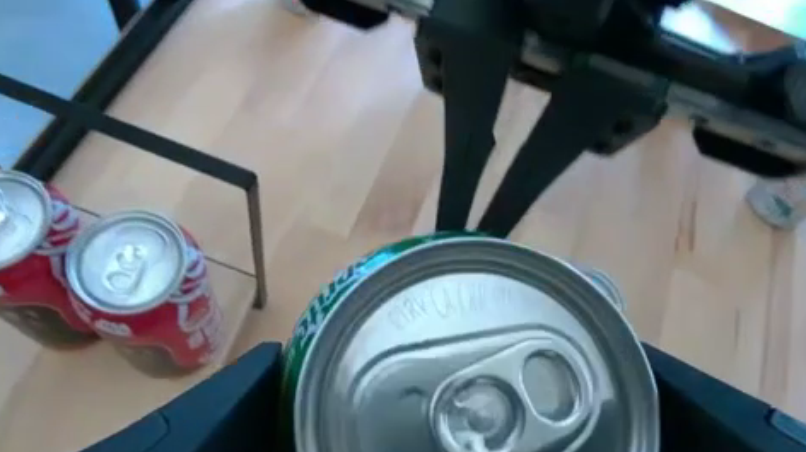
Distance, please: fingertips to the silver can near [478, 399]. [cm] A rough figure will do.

3

